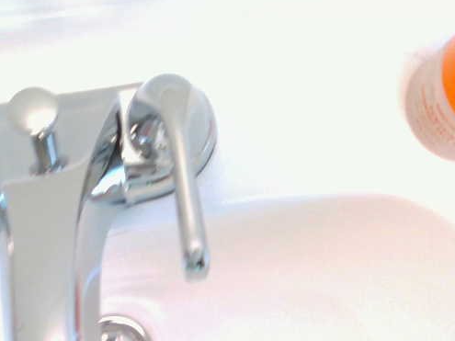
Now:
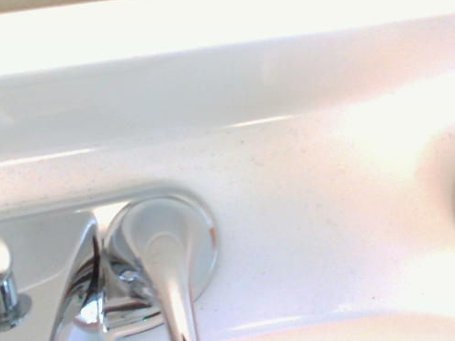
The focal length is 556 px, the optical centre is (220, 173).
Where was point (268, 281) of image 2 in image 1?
[254, 165]
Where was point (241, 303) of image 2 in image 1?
[232, 181]
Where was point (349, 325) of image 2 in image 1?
[320, 200]
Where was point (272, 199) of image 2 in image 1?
[257, 101]
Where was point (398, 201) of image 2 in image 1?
[361, 104]
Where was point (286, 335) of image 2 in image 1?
[268, 207]
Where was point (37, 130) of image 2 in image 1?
[68, 42]
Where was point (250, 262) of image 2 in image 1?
[239, 149]
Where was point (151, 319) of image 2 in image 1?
[160, 187]
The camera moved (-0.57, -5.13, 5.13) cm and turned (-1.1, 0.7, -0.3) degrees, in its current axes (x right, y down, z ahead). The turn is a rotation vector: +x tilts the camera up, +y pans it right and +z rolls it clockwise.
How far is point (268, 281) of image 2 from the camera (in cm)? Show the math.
Match in image 1: (254, 165)
Lens distortion: small
With the camera's turn undone = (254, 165) rotated by (1.1, -0.7, 0.3) degrees = (247, 154)
Disparity in y = 154 - 281 = -127 px
Pixels from centre = 154 - 173 = -19 px
Depth = (focal length · move down - pixels from centre · move ahead) / disparity = (556 · (-5.13) - (-19) · 5.13) / (-127) = (-2852.28 - (-97.47)) / (-127) = -2754.81 / (-127) = 21.7 cm
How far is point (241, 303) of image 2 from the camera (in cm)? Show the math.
Match in image 1: (232, 181)
Lens distortion: small
With the camera's turn undone = (232, 181) rotated by (1.1, -0.7, 0.3) degrees = (225, 170)
Disparity in y = 170 - 303 = -133 px
Pixels from centre = 170 - 173 = -3 px
Depth = (focal length · move down - pixels from centre · move ahead) / disparity = (556 · (-5.13) - (-3) · 5.13) / (-133) = (-2852.28 - (-15.39)) / (-133) = -2836.89 / (-133) = 21.3 cm
